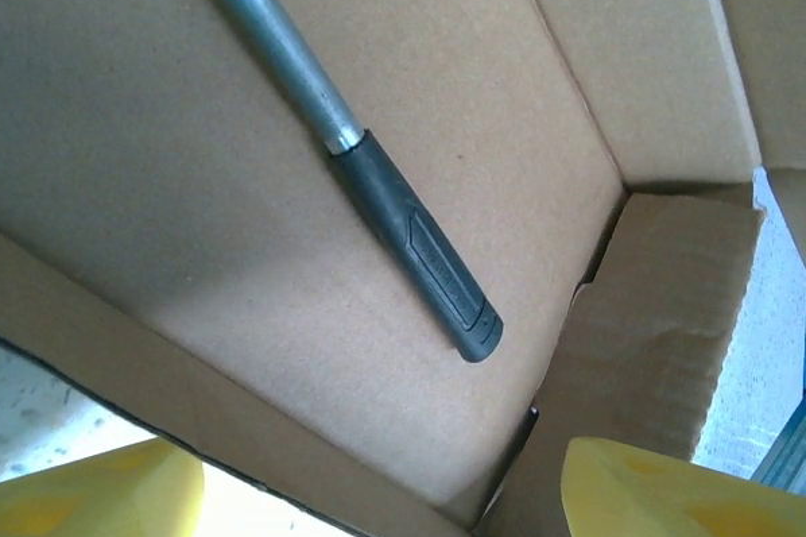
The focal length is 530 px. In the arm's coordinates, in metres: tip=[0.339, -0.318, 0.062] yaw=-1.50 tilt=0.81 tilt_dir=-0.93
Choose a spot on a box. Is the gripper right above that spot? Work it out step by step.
Box: at (151, 230)
Spot straight below the gripper: (270, 406)
Gap right in the picture ≈ -0.024 m
Gap up in the picture ≈ 0.041 m
Picture right, in the arm's axes = (cos(yaw), sin(yaw)) = (cos(-1.50), sin(-1.50)) = (0.071, -0.997)
Picture up, in the arm's axes = (-sin(yaw), cos(yaw)) = (0.997, 0.071)
Move = gap right × picture right + gap up × picture up = -0.024 × (0.071, -0.997) + 0.041 × (0.997, 0.071) = (0.039, 0.027) m
Target = tip + move = (0.339, -0.318) + (0.039, 0.027) = (0.378, -0.291) m
Distance to move = √(0.039² + 0.027²) = 0.047 m
Lined up (within 0.02 m)? 0.047 ≥ 0.02, so no
